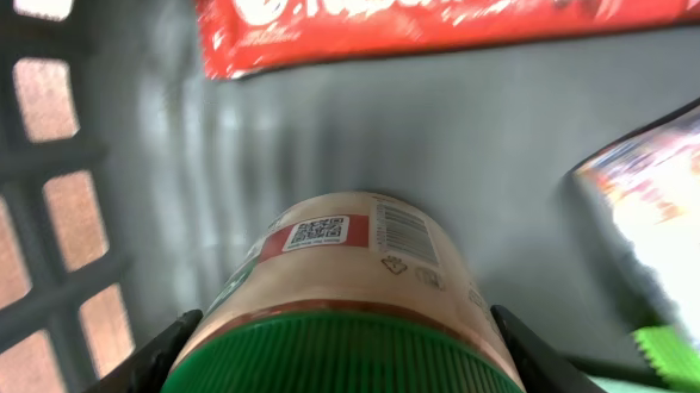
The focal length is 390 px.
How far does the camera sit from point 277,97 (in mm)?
111

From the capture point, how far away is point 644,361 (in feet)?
0.38

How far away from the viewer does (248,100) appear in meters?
0.11

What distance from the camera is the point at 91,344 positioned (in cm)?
10.8

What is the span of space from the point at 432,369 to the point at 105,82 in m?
0.11

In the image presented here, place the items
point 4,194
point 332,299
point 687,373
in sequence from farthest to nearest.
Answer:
point 687,373
point 4,194
point 332,299

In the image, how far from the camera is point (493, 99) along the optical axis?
10.3 cm

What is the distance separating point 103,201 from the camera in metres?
0.11

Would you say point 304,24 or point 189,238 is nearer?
point 304,24

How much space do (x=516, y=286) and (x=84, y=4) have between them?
141 mm

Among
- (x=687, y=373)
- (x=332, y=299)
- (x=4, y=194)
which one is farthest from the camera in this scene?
(x=687, y=373)

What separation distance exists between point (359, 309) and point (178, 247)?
9.0cm

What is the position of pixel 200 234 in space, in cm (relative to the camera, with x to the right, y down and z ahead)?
(-4.9, 1.2, 12.8)

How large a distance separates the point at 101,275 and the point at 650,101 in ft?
0.51

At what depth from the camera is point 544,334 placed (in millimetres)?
120

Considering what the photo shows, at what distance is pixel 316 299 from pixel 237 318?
0.01 metres

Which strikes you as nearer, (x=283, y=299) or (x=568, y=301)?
(x=283, y=299)

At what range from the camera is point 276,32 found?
0.10 meters

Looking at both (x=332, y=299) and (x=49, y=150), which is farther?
(x=49, y=150)

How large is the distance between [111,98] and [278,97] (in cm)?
4.8

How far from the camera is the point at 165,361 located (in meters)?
0.07

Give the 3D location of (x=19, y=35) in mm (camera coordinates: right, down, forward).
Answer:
(-74, -36, 85)

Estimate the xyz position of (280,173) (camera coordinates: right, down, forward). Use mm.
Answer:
(-21, -7, 118)
